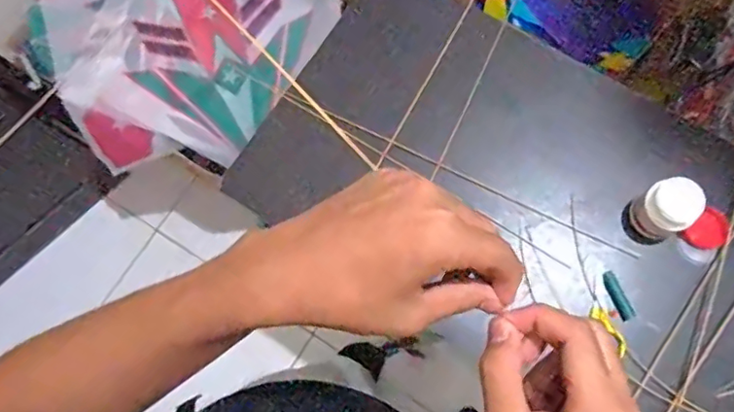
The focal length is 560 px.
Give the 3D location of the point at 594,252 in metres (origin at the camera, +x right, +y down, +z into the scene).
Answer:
(0.276, 0.056, 0.660)

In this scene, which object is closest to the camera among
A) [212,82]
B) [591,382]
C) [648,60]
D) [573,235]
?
[591,382]

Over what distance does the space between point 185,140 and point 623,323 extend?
84.9cm

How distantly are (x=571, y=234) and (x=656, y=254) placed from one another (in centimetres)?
10.3

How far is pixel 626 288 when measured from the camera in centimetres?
64.9

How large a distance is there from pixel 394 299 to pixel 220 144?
0.915 metres

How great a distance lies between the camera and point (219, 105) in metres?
1.105

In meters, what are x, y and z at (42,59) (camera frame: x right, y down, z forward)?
(-0.627, -0.284, 1.119)

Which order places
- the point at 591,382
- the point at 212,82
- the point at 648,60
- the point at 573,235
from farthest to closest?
1. the point at 648,60
2. the point at 212,82
3. the point at 573,235
4. the point at 591,382

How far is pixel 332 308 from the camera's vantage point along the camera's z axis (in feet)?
0.920

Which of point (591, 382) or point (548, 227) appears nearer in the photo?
point (591, 382)

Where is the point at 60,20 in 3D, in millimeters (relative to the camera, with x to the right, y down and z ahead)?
(-589, -358, 1112)

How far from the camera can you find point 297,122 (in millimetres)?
766

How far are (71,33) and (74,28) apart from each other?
1.1 centimetres

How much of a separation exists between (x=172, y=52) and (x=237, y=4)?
0.516ft

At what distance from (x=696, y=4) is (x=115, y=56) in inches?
49.99

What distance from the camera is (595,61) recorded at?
51.98 inches

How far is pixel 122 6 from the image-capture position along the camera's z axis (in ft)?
3.669

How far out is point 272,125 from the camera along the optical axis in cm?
76.4

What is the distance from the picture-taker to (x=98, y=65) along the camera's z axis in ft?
3.673

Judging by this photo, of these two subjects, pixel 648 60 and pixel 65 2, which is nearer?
pixel 65 2

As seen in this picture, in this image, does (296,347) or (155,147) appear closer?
(155,147)

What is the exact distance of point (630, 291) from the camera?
0.646m
